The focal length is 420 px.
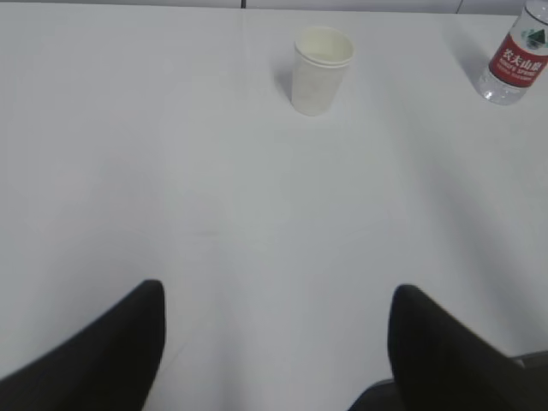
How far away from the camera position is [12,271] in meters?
0.339

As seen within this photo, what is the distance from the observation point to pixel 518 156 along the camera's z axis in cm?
50.3

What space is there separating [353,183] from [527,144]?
24.3 cm

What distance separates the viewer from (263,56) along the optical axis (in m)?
0.576

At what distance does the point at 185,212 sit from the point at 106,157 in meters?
0.108

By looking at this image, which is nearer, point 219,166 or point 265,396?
point 265,396

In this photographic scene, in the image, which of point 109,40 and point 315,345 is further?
point 109,40

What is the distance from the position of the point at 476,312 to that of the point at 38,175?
0.417m

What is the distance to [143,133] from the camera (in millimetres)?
455

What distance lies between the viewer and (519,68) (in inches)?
20.47

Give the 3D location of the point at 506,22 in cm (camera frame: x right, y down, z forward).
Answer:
(39.3, -29.2, 72.4)

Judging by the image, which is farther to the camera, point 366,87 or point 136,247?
point 366,87

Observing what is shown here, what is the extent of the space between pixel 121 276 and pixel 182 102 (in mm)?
232

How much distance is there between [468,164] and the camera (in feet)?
1.582

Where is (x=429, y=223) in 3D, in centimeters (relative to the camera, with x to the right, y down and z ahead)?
(15.2, 3.0, 42.0)

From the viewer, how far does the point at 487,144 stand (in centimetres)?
51.0

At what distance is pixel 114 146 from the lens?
0.437 metres

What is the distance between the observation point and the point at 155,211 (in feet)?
1.284

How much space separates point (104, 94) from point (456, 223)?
16.15 inches

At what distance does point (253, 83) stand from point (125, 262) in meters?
0.285

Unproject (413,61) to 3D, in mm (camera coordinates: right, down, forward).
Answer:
(199, -192, 612)
